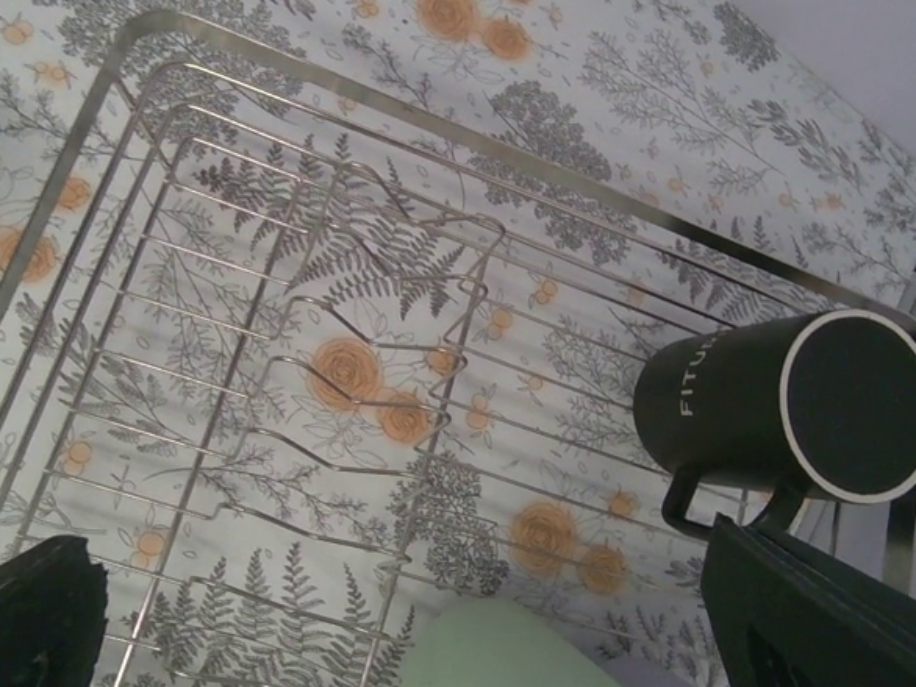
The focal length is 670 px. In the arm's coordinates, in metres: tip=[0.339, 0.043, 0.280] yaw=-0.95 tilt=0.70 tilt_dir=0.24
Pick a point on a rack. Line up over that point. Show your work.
Rack: pixel (285, 278)
Where the gripper would land: (274, 495)
Offset right in the picture: about 0.001 m
Offset up in the picture: about 0.117 m
Picture right, in the arm's axes = (cos(yaw), sin(yaw)) = (cos(-0.95), sin(-0.95)) = (0.582, -0.813)
Picture up, in the arm's axes = (-sin(yaw), cos(yaw)) = (0.813, 0.582)
Move = offset right * picture right + offset up * picture up = 0.001 * (0.582, -0.813) + 0.117 * (0.813, 0.582) = (0.096, 0.067) m
Target = tip + move = (0.339, 0.043) + (0.096, 0.067) = (0.435, 0.110) m
Distance to move = sqrt(0.096^2 + 0.067^2) = 0.117 m
Lined up already (within 0.02 m)? 0.117 >= 0.02, so no
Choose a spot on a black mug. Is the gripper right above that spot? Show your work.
Black mug: pixel (787, 406)
Where the gripper would land: (274, 495)
Offset right in the picture: about 0.194 m
Offset up in the picture: about 0.039 m
Picture right, in the arm's axes = (cos(yaw), sin(yaw)) = (cos(-0.95), sin(-0.95)) = (0.582, -0.813)
Picture up, in the arm's axes = (-sin(yaw), cos(yaw)) = (0.813, 0.582)
Move = offset right * picture right + offset up * picture up = 0.194 * (0.582, -0.813) + 0.039 * (0.813, 0.582) = (0.145, -0.135) m
Target = tip + move = (0.339, 0.043) + (0.145, -0.135) = (0.484, -0.092) m
Distance to move = sqrt(0.145^2 + (-0.135)^2) = 0.198 m
Lined up (within 0.02 m)? 0.198 >= 0.02, so no
